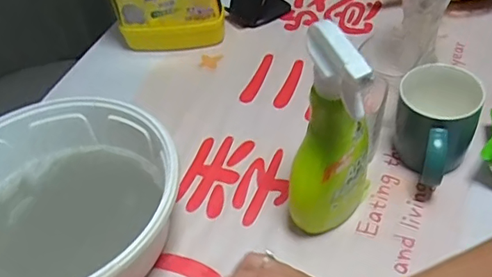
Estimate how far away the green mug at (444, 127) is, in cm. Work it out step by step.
Edges: (432, 63), (432, 190)
Actual size ≈ 13.2 cm
Apparent size = 190 − 63 = 127 px
Focal length ≈ 520 px
Distance = focal length × actual size / apparent size = 520 × 13.2 / 127 = 54.0 cm
